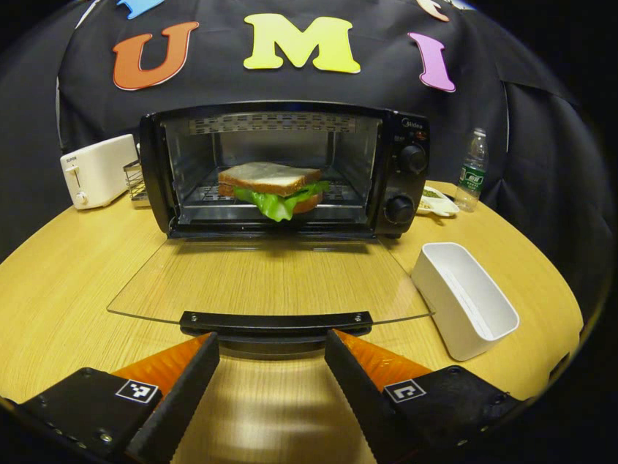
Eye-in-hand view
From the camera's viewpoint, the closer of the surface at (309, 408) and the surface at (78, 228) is the surface at (309, 408).
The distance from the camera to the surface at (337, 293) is 23.0 centimetres.
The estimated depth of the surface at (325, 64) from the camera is 49.2 centimetres.
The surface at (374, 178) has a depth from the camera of 26.1 centimetres.
